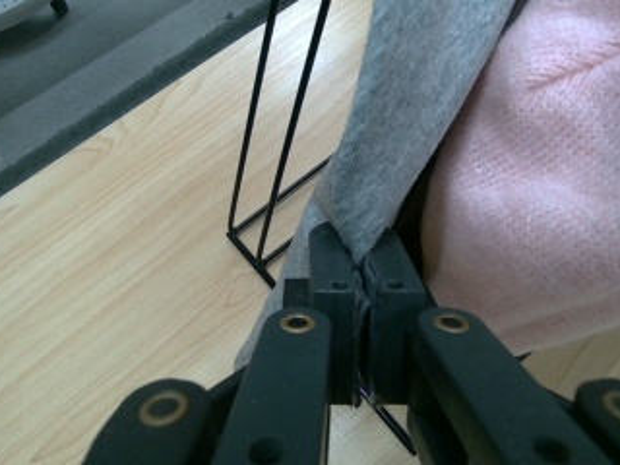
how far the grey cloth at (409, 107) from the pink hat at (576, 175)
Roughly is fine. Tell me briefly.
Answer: 36mm
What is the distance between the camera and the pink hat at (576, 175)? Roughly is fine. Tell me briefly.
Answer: Maybe 84mm.
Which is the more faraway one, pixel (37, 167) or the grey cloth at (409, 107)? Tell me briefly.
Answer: I'd go with pixel (37, 167).
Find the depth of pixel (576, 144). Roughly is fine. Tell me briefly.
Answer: 84mm.
